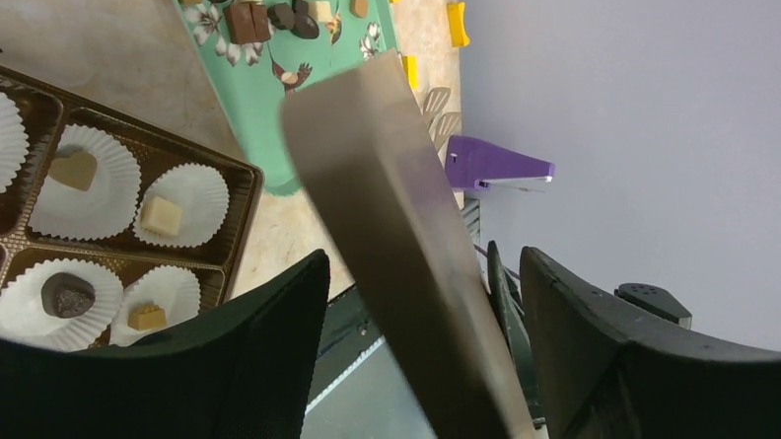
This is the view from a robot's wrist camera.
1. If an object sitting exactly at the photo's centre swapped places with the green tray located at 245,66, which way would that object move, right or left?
left
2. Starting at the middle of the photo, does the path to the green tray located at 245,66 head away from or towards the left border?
towards
